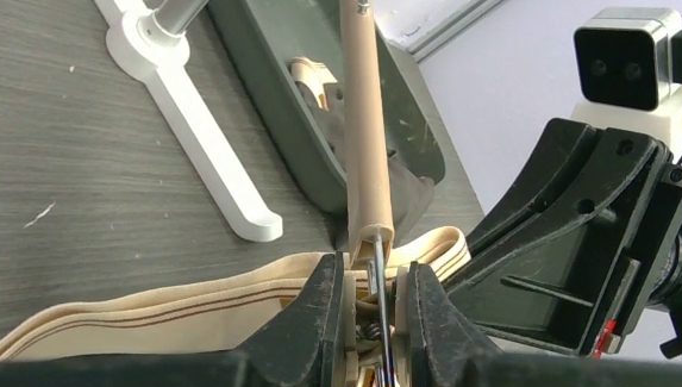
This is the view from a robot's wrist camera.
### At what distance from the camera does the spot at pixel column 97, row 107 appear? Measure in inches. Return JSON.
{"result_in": 15}

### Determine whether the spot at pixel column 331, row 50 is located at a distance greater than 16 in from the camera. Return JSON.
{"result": true}

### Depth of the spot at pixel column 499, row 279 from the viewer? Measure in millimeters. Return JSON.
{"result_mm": 201}

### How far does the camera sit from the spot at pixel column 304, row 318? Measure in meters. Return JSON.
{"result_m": 0.10}

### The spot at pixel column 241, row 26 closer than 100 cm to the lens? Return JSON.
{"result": true}

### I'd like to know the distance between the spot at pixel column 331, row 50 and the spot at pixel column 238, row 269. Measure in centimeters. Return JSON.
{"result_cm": 39}

